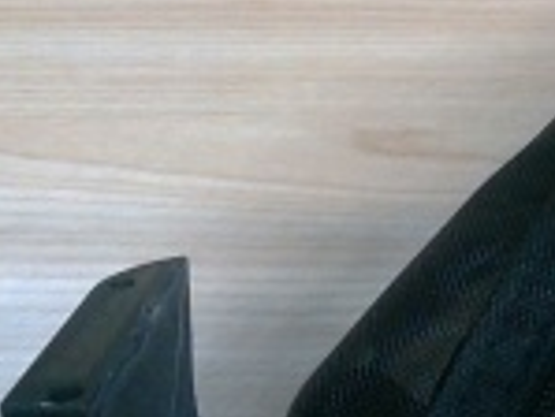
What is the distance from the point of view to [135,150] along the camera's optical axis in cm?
18.2

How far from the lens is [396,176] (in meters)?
0.19

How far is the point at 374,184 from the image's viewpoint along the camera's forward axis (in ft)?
0.61

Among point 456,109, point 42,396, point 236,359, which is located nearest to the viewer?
point 42,396

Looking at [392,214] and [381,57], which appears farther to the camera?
[381,57]

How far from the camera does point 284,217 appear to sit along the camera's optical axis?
17.9cm

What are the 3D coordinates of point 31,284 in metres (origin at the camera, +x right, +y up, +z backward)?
(-0.048, -0.015, -0.162)

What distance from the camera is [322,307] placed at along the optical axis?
0.554 feet

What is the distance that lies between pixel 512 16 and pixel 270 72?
0.07 metres

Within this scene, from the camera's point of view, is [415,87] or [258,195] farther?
[415,87]

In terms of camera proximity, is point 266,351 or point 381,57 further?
point 381,57

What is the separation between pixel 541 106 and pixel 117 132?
10.6cm

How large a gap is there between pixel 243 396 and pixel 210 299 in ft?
0.07

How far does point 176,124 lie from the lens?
7.37 inches

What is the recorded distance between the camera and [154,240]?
0.17 m

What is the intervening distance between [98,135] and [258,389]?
0.219 ft

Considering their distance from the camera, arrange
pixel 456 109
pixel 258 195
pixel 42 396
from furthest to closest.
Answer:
1. pixel 456 109
2. pixel 258 195
3. pixel 42 396

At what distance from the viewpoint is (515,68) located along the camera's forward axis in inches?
8.38

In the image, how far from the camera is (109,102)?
0.19m

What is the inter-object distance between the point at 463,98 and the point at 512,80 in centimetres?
1.6

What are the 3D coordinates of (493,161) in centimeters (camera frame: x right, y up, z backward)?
(5.3, 1.1, -19.6)

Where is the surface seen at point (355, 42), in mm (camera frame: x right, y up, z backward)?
(20, 41, -209)

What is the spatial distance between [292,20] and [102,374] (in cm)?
14.8
